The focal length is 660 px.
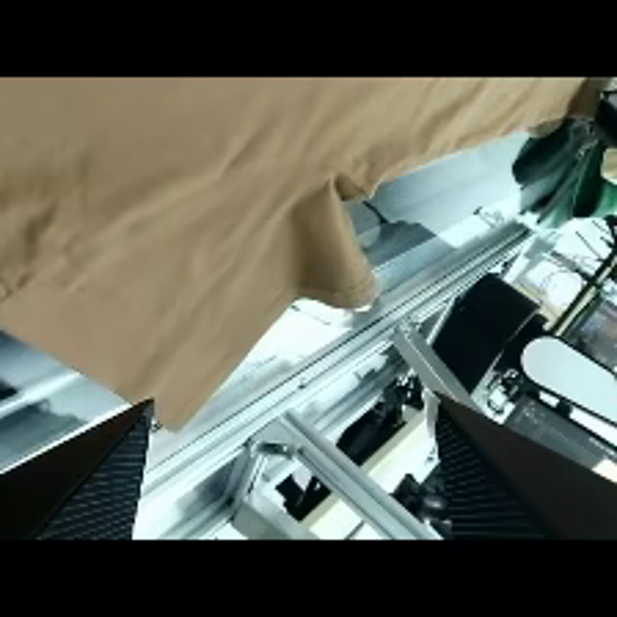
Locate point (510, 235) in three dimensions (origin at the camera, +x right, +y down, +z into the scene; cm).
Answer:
(28.1, -10.5, 83.1)

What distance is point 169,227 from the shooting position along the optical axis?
29.2 centimetres

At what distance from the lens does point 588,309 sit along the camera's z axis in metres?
2.91

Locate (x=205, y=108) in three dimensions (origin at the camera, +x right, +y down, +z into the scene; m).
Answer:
(-0.033, -0.083, 0.262)

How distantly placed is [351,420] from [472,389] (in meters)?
0.15

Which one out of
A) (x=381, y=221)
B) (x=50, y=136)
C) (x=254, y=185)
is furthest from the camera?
(x=381, y=221)

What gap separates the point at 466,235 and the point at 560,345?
0.16 meters

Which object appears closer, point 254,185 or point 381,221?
point 254,185

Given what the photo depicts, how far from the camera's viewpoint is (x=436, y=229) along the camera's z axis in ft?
1.95

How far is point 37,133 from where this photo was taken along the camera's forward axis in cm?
21.8

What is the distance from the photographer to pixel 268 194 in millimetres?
335

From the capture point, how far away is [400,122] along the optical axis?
392 mm

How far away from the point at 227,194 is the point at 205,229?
0.065ft

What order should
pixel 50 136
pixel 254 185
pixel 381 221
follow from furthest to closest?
pixel 381 221 > pixel 254 185 > pixel 50 136

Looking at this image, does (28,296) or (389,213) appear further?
(389,213)

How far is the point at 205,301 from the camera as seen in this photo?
0.35 meters

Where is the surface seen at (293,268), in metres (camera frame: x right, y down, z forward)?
(0.003, -0.030, 0.395)

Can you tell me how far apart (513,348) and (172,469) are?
1.420 ft

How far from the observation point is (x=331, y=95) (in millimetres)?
318

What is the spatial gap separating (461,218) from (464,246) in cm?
7.8

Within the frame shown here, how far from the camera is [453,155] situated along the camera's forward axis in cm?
52.5

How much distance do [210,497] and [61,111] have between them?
394 millimetres

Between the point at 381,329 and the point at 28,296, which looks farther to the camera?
the point at 381,329
